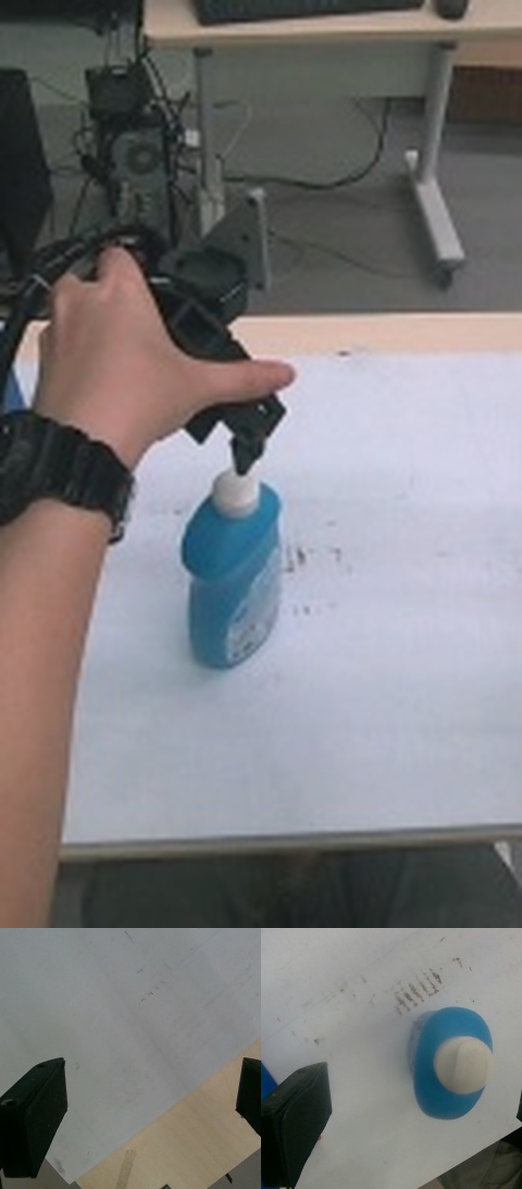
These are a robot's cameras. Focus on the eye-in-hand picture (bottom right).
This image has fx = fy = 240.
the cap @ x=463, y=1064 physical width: 3 centimetres
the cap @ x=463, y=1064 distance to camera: 12 centimetres
